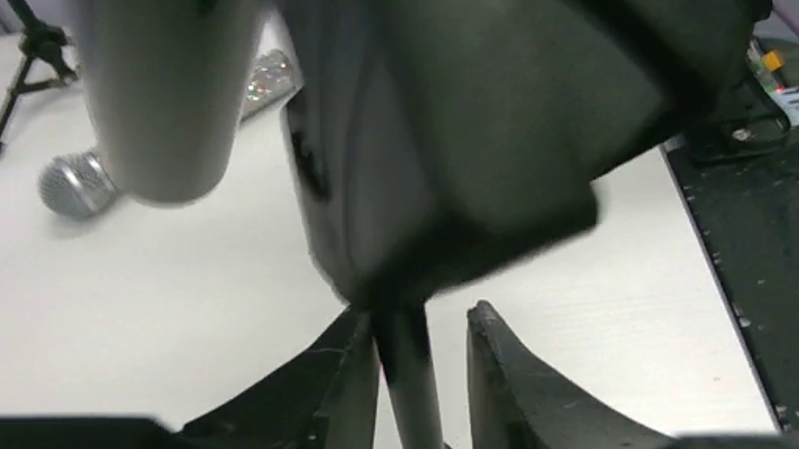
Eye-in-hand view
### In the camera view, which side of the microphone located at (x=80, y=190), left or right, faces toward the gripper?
Right.

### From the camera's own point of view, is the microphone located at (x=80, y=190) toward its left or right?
Left.

